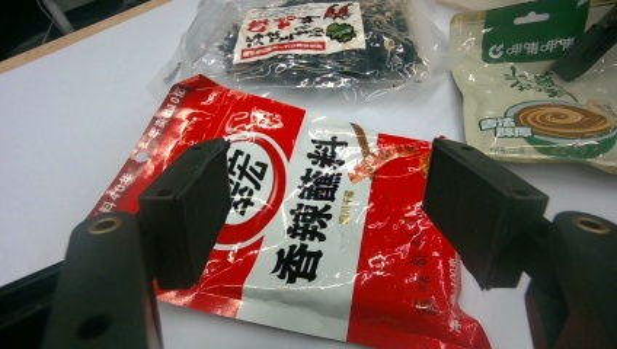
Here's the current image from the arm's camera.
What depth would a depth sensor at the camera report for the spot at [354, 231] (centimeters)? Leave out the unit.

18.3

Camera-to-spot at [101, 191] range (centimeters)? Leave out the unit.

22.9

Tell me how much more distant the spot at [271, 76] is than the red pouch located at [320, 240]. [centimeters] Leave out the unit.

8.4

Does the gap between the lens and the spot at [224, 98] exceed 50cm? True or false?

False.

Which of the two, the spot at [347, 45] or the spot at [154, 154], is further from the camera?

spot at [347, 45]

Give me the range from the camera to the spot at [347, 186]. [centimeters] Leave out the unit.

20.7

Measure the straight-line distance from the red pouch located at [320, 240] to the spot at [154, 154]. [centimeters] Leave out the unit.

12.3

